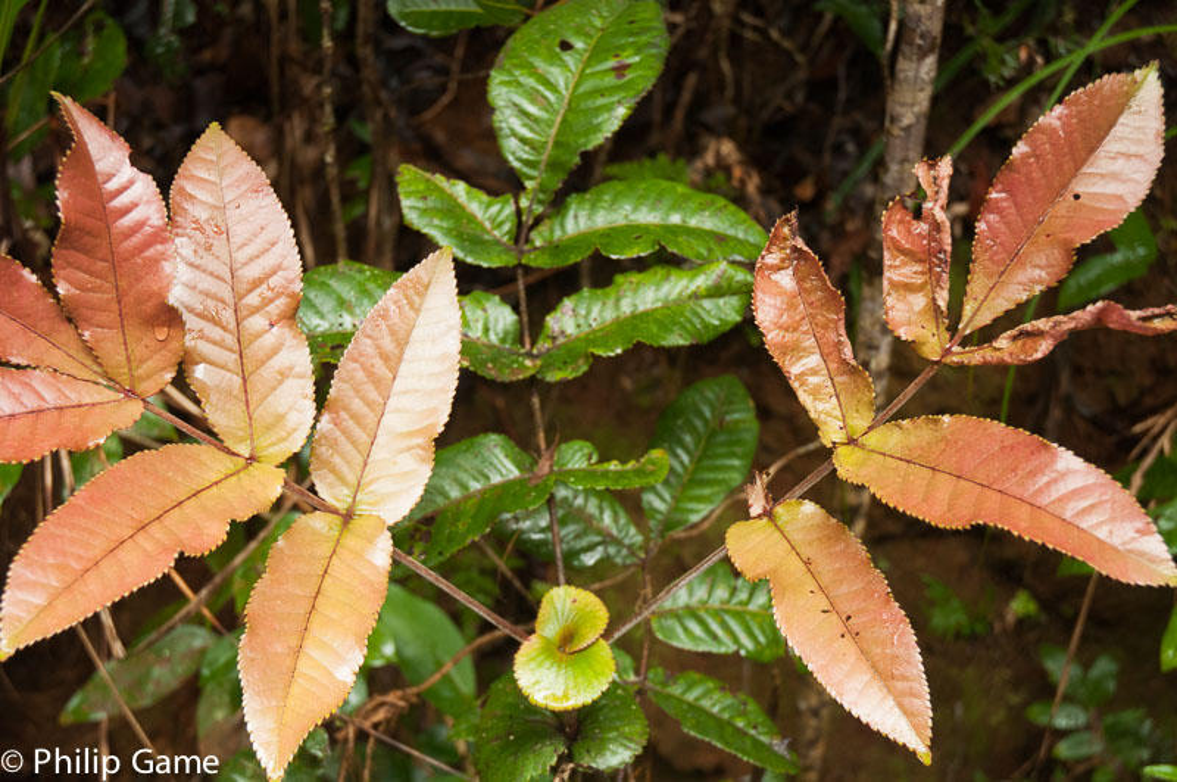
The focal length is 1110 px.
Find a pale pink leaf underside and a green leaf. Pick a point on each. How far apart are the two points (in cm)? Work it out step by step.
Pale pink leaf underside: at (242, 301), depth ≈ 22.0 cm
Green leaf: at (645, 224), depth ≈ 28.9 cm
Difference across the image ≈ 8.7 cm
Depth difference = 28.9 - 22.0 = 6.9 cm
Straight-line distance = √(difference across the image² + depth difference²) = √(8.7² + 6.9²) = 11.1 cm
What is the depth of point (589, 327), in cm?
28.8
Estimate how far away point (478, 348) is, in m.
0.284
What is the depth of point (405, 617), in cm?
39.3
